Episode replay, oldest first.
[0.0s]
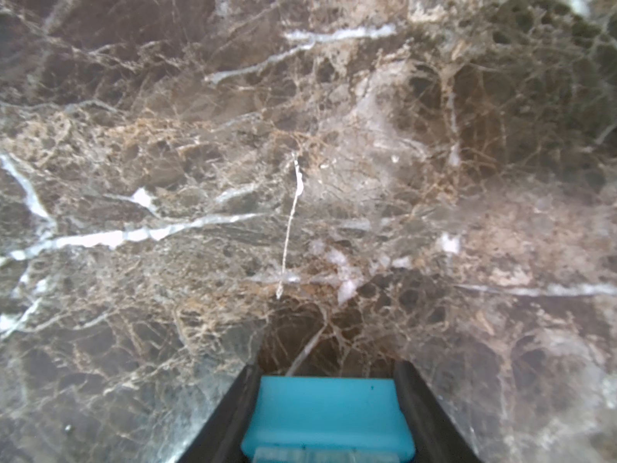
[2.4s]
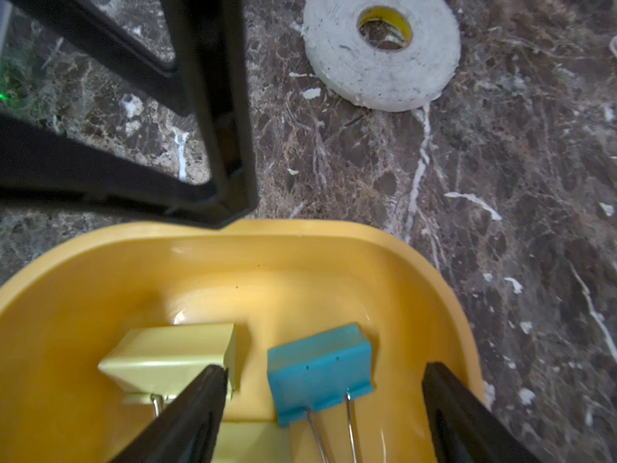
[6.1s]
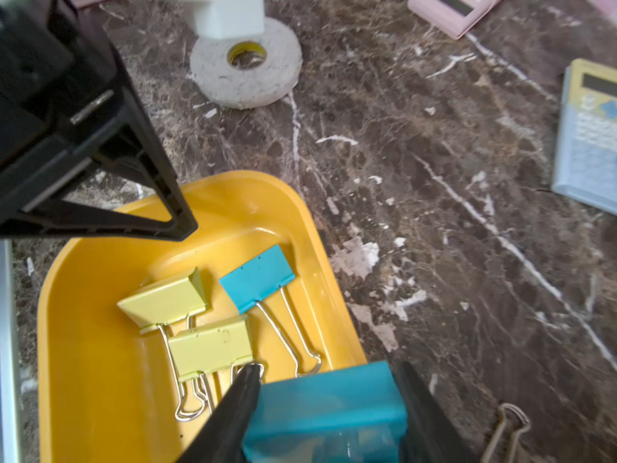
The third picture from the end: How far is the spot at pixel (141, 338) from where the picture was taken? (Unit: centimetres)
10.5
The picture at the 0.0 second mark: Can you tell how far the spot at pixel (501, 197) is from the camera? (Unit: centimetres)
9.9
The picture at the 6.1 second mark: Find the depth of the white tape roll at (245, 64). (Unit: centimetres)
29.8
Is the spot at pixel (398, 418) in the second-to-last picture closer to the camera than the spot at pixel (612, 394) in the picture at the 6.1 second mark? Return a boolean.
true
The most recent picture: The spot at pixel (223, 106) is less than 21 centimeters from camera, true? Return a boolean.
false
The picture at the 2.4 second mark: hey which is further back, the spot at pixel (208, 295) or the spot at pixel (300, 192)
spot at pixel (300, 192)
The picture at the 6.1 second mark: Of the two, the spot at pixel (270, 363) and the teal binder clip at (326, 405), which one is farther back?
spot at pixel (270, 363)
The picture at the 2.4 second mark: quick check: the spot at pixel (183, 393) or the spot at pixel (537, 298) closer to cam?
spot at pixel (183, 393)
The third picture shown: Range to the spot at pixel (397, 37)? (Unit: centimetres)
30.8
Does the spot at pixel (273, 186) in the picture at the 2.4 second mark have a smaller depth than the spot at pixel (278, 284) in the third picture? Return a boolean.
true
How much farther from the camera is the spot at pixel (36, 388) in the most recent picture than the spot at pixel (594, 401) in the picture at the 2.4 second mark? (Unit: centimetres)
5.2
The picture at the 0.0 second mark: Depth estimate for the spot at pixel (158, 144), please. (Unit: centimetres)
11.1
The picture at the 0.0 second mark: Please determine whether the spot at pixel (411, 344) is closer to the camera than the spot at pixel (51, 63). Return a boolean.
true
